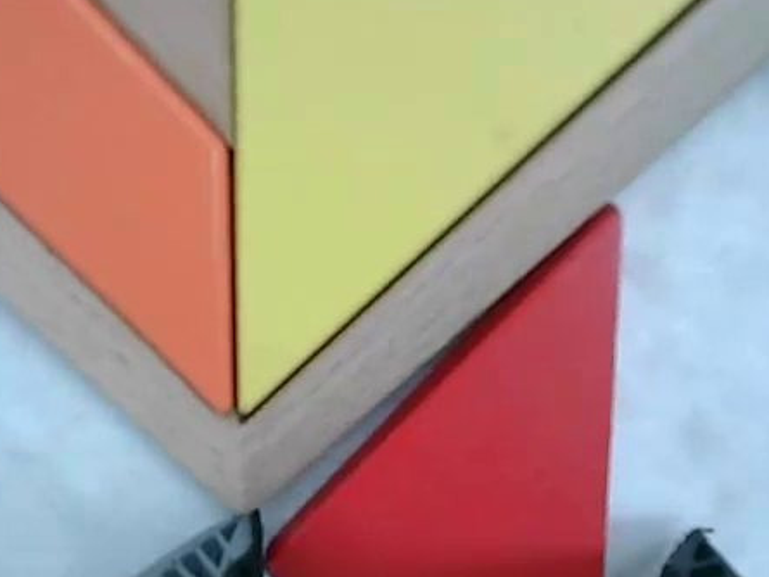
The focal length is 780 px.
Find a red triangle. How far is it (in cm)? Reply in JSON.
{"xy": [514, 448], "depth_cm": 11.1}
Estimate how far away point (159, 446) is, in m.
0.120
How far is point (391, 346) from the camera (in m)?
0.107
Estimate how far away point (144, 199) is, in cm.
10.2
